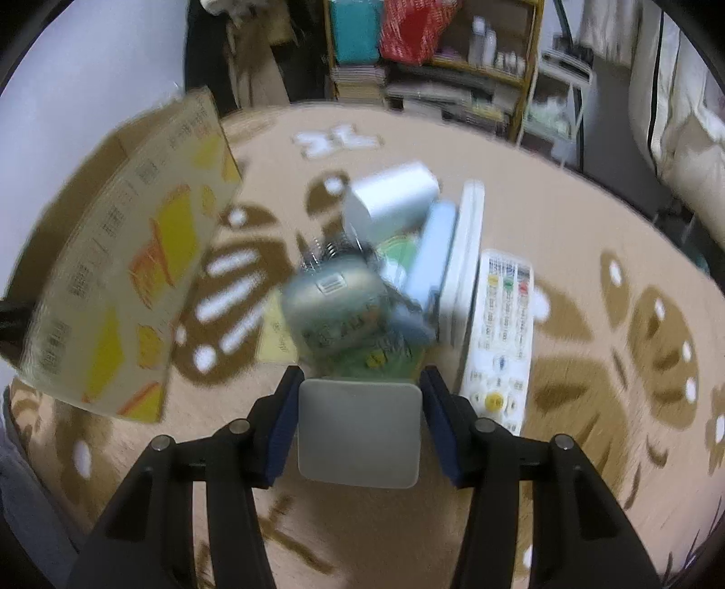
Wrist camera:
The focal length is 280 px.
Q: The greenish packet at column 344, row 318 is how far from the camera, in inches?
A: 4.7 in
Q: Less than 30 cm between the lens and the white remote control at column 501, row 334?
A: yep
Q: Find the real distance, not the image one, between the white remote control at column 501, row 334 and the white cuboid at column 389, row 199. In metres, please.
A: 0.105 m
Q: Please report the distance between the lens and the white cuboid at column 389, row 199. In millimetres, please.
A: 164 mm
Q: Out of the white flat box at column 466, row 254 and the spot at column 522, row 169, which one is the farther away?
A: the spot at column 522, row 169
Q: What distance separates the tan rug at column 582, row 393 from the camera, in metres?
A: 0.139 m
